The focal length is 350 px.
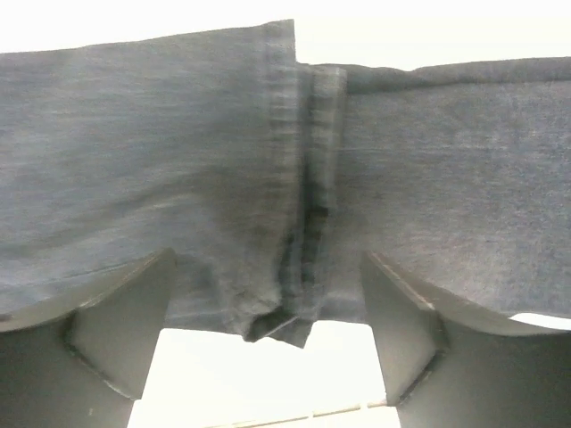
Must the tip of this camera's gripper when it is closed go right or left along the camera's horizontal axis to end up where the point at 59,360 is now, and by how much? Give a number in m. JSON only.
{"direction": "left", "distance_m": 0.042}

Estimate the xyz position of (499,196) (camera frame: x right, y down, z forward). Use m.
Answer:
(0.142, -0.013, 0.223)

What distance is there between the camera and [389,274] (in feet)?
0.366

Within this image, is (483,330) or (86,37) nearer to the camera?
(483,330)

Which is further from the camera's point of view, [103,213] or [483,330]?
[103,213]

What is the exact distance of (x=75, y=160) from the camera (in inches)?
8.59

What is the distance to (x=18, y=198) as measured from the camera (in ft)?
0.764

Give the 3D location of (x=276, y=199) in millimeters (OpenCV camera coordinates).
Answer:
(-2, -12, 223)

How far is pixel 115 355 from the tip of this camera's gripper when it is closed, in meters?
0.069

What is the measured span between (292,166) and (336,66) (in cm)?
6.2

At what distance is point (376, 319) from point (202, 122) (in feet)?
0.467

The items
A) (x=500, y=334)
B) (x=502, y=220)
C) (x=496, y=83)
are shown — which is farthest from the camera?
(x=502, y=220)

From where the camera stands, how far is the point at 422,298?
0.295 ft

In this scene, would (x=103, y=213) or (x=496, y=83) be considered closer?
(x=496, y=83)

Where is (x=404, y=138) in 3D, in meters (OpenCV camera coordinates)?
(0.076, -0.048, 0.211)

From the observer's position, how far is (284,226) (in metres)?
0.232

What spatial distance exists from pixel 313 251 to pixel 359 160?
0.235ft

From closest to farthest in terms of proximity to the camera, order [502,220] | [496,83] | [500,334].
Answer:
[500,334]
[496,83]
[502,220]

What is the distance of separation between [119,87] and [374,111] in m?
0.147

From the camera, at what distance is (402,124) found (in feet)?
0.681

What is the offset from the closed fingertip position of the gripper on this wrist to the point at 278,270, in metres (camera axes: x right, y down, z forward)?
(0.005, 0.021, 0.100)

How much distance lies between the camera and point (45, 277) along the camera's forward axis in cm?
25.7

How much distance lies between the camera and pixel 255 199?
0.737 ft

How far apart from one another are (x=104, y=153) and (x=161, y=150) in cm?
3.7

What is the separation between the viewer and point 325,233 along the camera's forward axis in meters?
0.241

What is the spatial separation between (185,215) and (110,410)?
14.7 centimetres

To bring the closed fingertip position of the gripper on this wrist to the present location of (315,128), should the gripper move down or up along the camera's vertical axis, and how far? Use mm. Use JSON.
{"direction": "up", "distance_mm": 69}
